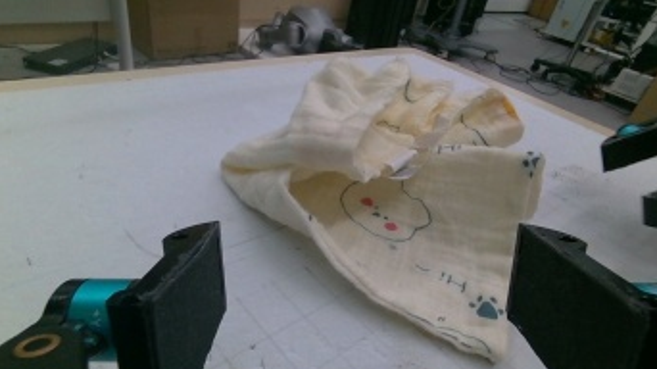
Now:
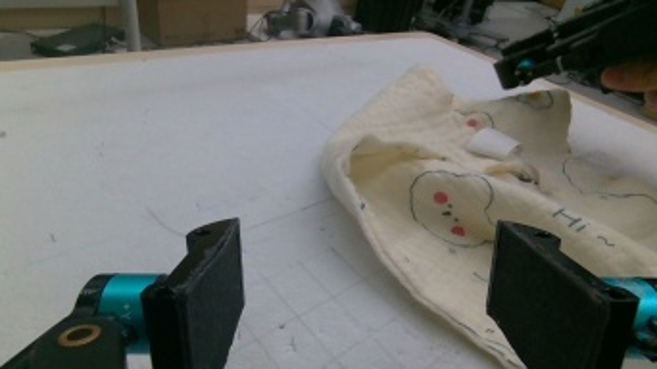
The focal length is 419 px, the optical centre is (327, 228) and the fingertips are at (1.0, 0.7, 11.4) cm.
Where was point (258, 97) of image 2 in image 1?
[240, 116]
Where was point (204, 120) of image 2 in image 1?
[186, 140]
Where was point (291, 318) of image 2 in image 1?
[262, 338]
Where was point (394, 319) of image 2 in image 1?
[365, 338]
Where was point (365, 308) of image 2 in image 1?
[336, 326]
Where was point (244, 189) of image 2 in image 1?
[223, 209]
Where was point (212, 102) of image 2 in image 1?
[194, 122]
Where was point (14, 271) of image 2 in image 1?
out of view
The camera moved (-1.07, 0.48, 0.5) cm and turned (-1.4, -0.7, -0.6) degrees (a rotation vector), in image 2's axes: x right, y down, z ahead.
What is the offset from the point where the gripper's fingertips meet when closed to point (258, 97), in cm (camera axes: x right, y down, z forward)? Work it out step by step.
Match in image 1: (240, 116)
Lens distortion: small
With the camera's turn undone = (240, 116) rotated by (1.4, 0.7, 0.6) degrees = (246, 104)
Parallax in x = 246 - 258 = -12 px
Pixels from centre = 246 - 327 = -81 px
Depth = (focal length * move right - pixels from centre * move ahead) / parallax = (419 * (-1.07) - (-81) * 0.5) / (-12) = (-448.33 - (-40.5)) / (-12) = -407.83 / (-12) = 34.0 cm
Right of the camera = (x - centre x) * depth / focal length = (258 - 327) * 34.0 / 419 = -5.6 cm
Down from the camera = (y - centre y) * depth / focal length = (97 - 228) * 34.0 / 419 = -10.6 cm
From the fingertips = (right, down, depth) - fingertips = (-5.6, -10.6, 34.0) - (1.0, 0.7, 11.4) = (-6.6, -11.3, 22.6) cm
Is that point where the fingertips would close? no
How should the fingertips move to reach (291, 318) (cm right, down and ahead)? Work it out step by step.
Match in image 1: (262, 338)
Lens distortion: small
With the camera's turn undone = (262, 338) rotated by (1.4, 0.7, 0.6) degrees = (267, 326)
Parallax in x = 267 - 291 = -24 px
Pixels from centre = 267 - 327 = -60 px
Depth = (focal length * move right - pixels from centre * move ahead) / parallax = (419 * (-1.07) - (-60) * 0.5) / (-24) = (-448.33 - (-30)) / (-24) = -418.33 / (-24) = 17.4 cm
Right of the camera = (x - centre x) * depth / focal length = (291 - 327) * 17.4 / 419 = -1.5 cm
Down from the camera = (y - centre y) * depth / focal length = (318 - 228) * 17.4 / 419 = 3.7 cm
From the fingertips = (right, down, depth) - fingertips = (-1.5, 3.7, 17.4) - (1.0, 0.7, 11.4) = (-2.5, 3.0, 6.0) cm
Is that point where the fingertips would close? no
